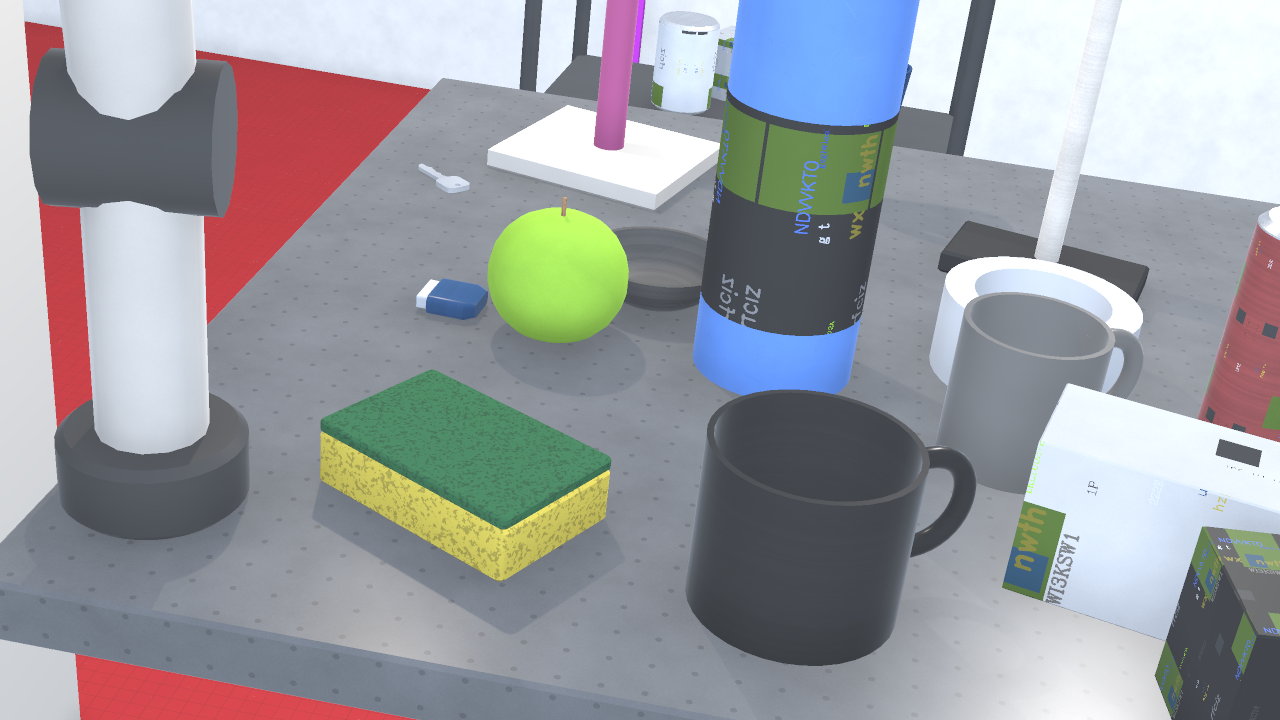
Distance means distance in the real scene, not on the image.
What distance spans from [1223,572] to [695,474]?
0.844 feet

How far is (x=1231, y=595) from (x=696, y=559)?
0.209m

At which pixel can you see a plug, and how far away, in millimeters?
(452, 299), 883 millimeters

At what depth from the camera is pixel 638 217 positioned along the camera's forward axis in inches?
41.15

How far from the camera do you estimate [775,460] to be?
0.700 meters

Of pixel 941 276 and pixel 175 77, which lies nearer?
pixel 175 77

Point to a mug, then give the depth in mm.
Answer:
(1022, 384), 754 mm

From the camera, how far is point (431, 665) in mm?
621

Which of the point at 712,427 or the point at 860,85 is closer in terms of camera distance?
the point at 712,427

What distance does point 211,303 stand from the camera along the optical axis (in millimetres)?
2528

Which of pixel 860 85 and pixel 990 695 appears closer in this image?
pixel 990 695

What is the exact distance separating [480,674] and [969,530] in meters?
0.256

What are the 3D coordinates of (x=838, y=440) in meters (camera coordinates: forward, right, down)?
(0.693, 0.087, 0.035)

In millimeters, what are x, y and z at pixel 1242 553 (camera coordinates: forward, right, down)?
(609, 232, 75)

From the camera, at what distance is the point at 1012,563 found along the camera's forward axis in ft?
2.293

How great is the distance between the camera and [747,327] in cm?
82.4

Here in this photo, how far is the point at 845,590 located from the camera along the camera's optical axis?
628 mm

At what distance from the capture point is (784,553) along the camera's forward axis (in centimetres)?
62.0

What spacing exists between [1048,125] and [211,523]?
288.1 cm
